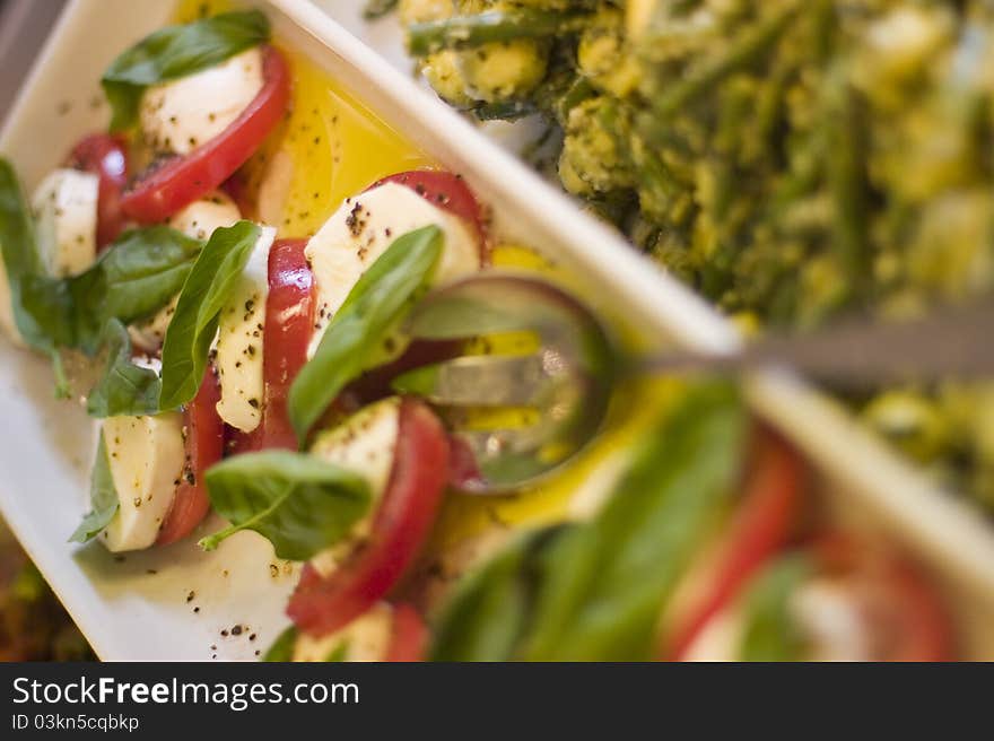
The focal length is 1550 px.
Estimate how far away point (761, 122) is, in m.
0.319
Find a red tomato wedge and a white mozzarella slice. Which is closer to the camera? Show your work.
Red tomato wedge: pixel (386, 530), depth ≈ 33.8 cm
White mozzarella slice: pixel (245, 341), depth ≈ 39.7 cm
Comparison: 33.8 < 39.7
Closer: red tomato wedge
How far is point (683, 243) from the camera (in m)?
0.369
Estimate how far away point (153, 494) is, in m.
0.421
